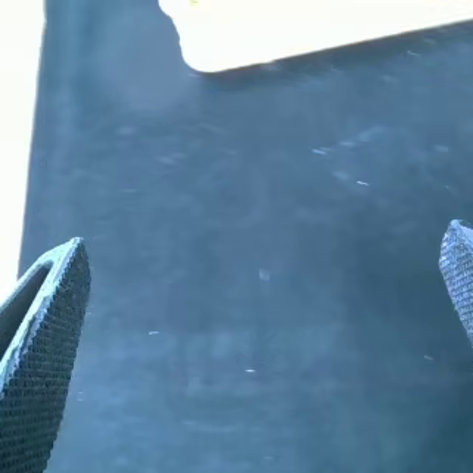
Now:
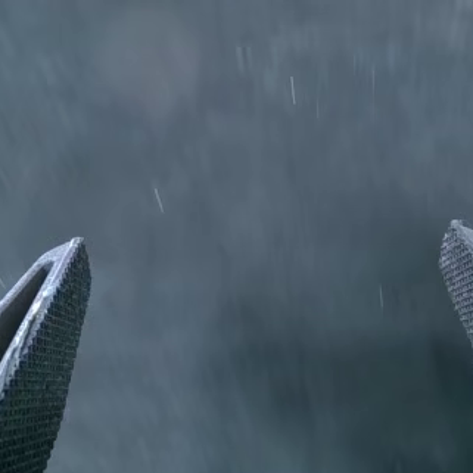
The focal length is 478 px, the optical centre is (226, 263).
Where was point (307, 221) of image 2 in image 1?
[377, 306]
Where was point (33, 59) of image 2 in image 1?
[160, 158]
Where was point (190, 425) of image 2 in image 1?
[300, 448]
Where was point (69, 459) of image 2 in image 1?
[222, 467]
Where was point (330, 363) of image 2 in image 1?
[393, 411]
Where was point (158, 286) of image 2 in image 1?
[272, 351]
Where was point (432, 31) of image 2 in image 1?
out of view
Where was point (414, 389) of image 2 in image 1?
[450, 432]
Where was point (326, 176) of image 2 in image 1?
[391, 270]
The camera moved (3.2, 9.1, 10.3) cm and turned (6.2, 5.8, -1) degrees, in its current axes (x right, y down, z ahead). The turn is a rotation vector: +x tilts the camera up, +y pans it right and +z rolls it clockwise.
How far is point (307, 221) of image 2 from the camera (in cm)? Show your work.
Same point in image 1: (377, 306)
Lens distortion: small
With the camera's turn undone = (377, 306) rotated by (-6.2, -5.8, 1) degrees = (326, 359)
Disparity in y = 359 − 221 = 138 px
Pixels from centre = 359 − 263 = 96 px
Depth = (focal length × move down − pixels from centre × move ahead) / disparity = (478 × 9.1 − 96 × 10.3) / 138 = (4349.8 − 988.8) / 138 = 3361 / 138 = 24.4 cm
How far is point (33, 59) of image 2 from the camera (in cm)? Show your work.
Same point in image 1: (160, 158)
Lens distortion: small
With the camera's turn undone = (160, 158) rotated by (-6.2, -5.8, 1) degrees = (113, 208)
Disparity in y = 208 − 59 = 149 px
Pixels from centre = 208 − 263 = -55 px
Depth = (focal length × move down − pixels from centre × move ahead) / disparity = (478 × 9.1 − (-55) × 10.3) / 149 = (4349.8 − (-566.5)) / 149 = 4916.3 / 149 = 33.0 cm
